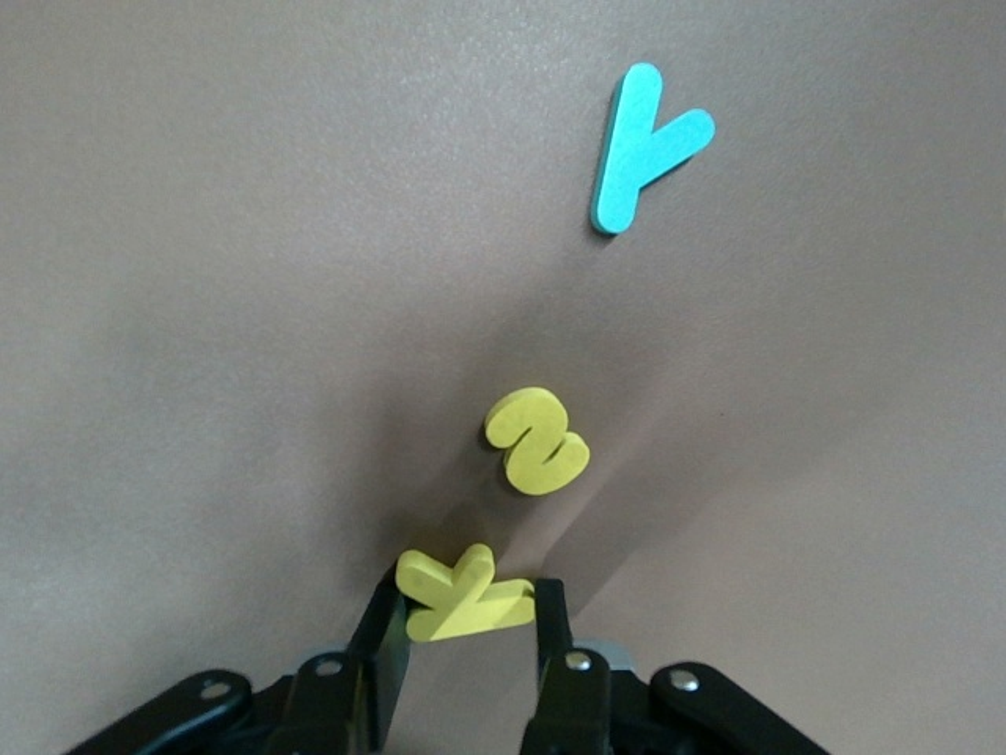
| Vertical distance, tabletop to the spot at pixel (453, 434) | 0.0 centimeters |
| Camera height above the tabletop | 14.1 centimeters |
